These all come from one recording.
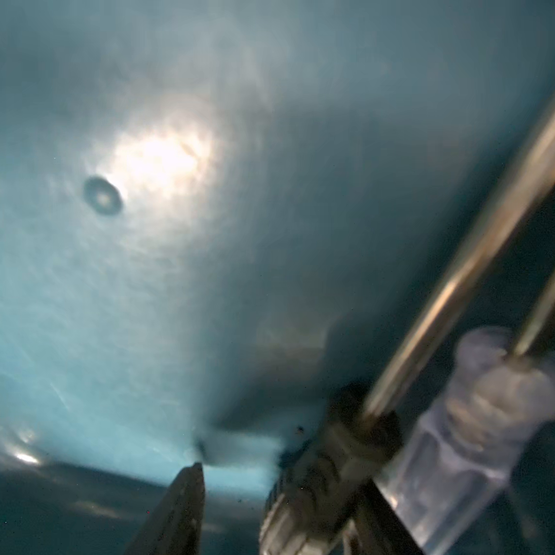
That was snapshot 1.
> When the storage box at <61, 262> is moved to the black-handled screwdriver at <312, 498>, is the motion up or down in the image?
Down.
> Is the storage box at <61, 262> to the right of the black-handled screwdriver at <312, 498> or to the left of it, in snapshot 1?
Left.
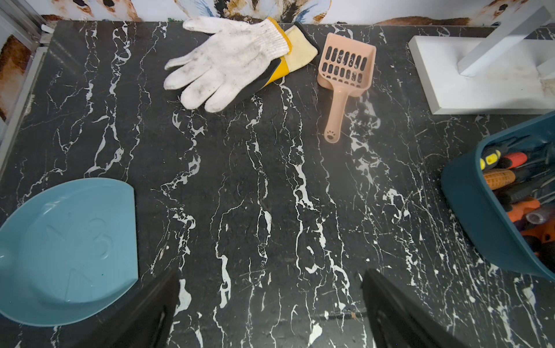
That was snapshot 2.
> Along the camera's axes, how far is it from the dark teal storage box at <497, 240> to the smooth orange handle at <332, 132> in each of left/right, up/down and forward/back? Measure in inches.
Left by 6.9 inches, then up by 5.1 inches, then forward by 2.5 inches.
